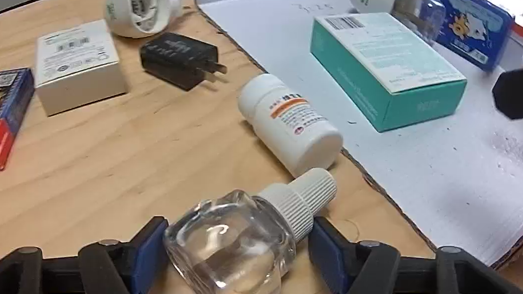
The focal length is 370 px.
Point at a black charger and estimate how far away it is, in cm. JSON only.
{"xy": [181, 60], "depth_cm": 23.7}
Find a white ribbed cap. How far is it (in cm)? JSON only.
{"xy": [300, 200], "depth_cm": 13.9}
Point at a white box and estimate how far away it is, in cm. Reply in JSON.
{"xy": [79, 69], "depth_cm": 21.9}
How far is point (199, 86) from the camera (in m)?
0.251
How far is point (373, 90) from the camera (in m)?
0.212
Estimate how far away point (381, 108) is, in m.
0.209
